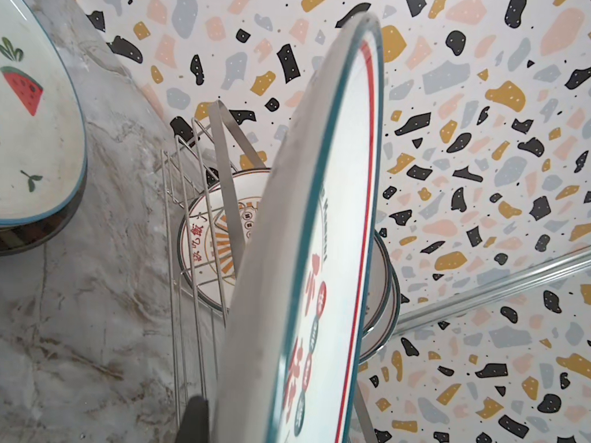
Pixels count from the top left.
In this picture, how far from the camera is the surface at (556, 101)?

about 28.7in

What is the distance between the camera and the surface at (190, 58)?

about 21.5in

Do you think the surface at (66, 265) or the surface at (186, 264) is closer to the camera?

the surface at (66, 265)

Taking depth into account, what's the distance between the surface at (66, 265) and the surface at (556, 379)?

about 37.2in

